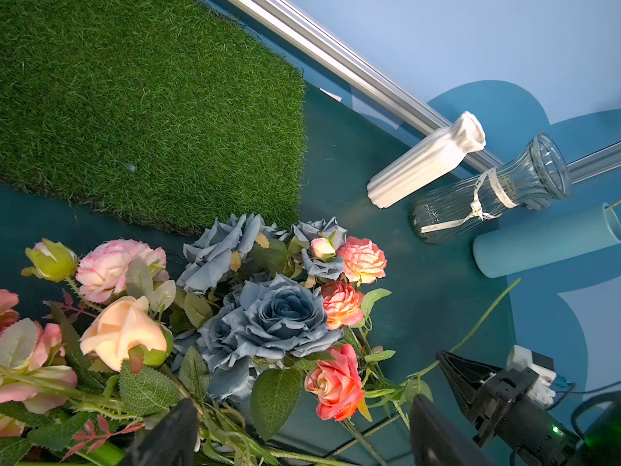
Tell me how far the end effector's fingertips are from the green stem at column 73, row 285.
1: 224 millimeters 2: 124 millimeters

1

How much left-right adjustment before the fingers are lined up with the white ribbon?
1: 277 millimeters to the right 2: 277 millimeters to the left

1

How far away along the pointing direction is the white ribbon from the gripper fingertips?
1: 1102 millimeters 2: 607 millimeters 3: 334 millimeters

3

